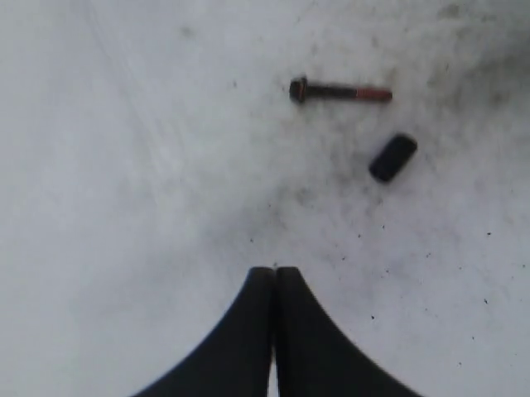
Need the sleeve's length. about 3.7 cm
depth of the sleeve about 28.0 cm
Looking at this photo, what's the depth of the bolt? about 29.4 cm
How wide is the sleeve, so I know how far to open the claw? about 1.9 cm
How far from the bolt @ x=339, y=92 is the sleeve @ x=393, y=158? about 6.1 cm
